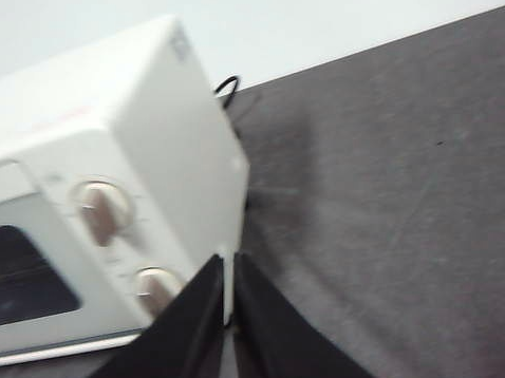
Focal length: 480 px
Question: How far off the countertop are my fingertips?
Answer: 20.2cm

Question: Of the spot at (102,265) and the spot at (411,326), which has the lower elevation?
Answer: the spot at (411,326)

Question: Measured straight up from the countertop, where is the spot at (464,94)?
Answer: 0.0cm

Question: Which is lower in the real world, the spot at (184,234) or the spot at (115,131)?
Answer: the spot at (184,234)

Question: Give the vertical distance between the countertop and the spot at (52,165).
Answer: 18.6cm

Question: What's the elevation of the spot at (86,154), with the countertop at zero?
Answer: 18.6cm

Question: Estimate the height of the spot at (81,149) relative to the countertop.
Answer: 19.0cm

